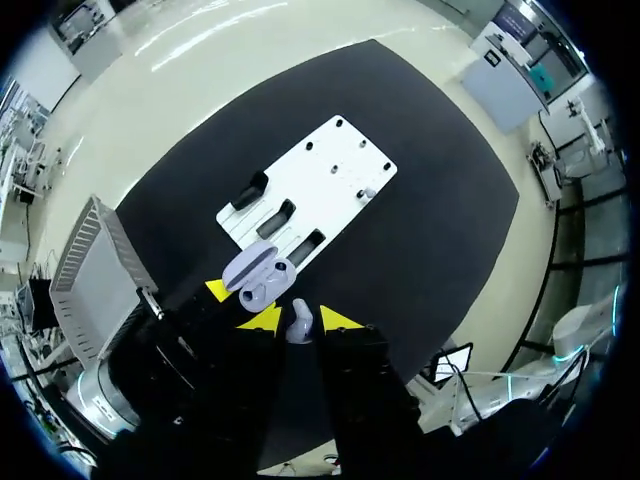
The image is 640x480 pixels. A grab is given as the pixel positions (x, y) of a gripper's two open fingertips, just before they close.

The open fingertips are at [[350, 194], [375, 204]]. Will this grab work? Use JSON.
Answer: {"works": true}

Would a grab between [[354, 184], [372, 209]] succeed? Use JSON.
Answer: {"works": true}

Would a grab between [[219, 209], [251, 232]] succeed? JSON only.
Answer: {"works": false, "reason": "slips"}

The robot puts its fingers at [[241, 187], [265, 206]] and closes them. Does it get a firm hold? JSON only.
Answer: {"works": true}

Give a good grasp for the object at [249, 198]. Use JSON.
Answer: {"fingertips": [[235, 215], [270, 178]]}

